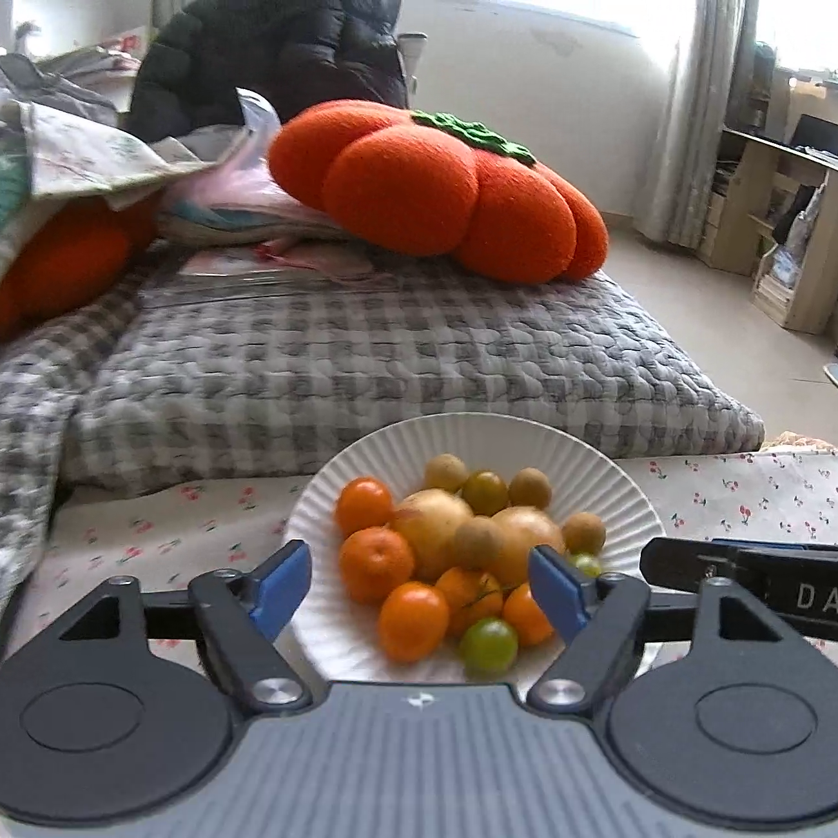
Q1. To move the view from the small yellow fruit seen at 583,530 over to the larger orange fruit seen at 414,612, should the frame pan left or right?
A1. left

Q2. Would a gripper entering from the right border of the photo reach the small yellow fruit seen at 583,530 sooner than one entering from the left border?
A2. yes

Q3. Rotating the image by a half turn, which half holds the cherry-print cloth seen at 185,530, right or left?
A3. right

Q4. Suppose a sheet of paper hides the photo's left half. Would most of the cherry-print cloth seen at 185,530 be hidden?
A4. yes

